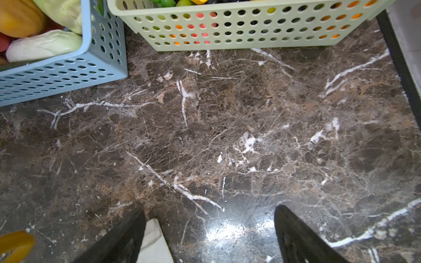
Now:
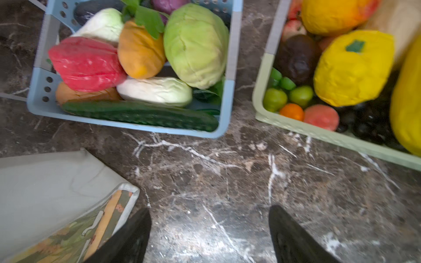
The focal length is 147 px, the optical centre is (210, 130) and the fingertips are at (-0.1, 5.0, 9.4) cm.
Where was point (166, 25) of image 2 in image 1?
out of view
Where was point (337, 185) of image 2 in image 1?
[241, 86]
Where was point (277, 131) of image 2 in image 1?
[179, 56]
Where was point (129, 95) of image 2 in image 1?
[17, 59]
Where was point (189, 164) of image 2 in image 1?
[106, 117]
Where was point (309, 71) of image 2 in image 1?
out of view
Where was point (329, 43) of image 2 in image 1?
out of view
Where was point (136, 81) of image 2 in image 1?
[19, 41]
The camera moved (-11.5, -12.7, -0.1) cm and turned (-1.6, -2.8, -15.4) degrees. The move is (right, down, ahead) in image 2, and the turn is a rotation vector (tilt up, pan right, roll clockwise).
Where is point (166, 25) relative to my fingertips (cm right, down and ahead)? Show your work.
Same point in image 1: out of view, so can't triangulate
Depth ~ 18.4 cm
Right of the camera ~ -5.5 cm
Down from the camera ~ -12.3 cm
Offset = (right, down, depth) - fingertips = (-5.5, -12.3, 18.4) - (-0.1, 5.0, 9.4) = (-5.4, -17.3, 9.0) cm
Between the fingers? no
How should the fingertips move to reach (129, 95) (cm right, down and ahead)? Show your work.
Same point in image 1: (17, 59)
Lens distortion: small
Corrected for the turn = (17, 59) rotated by (1.6, 2.8, 15.4) degrees = (57, 12)
Parallax in y = 12 - 95 = -83 px
Pixels from centre = 12 - 130 = -118 px
Depth = (focal length * move down - pixels from centre * move ahead) / parallax = (147 * (-12.7) - (-118) * (-0.1)) / (-83) = (-1866.9 - 11.8) / (-83) = -1878.7 / (-83) = 22.6 cm
Right of the camera ~ -12.5 cm
Down from the camera ~ -5.0 cm
Offset = (right, down, depth) - fingertips = (-12.5, -5.0, 22.6) - (-0.1, 5.0, 9.4) = (-12.4, -10.0, 13.2) cm
Between the fingers? no
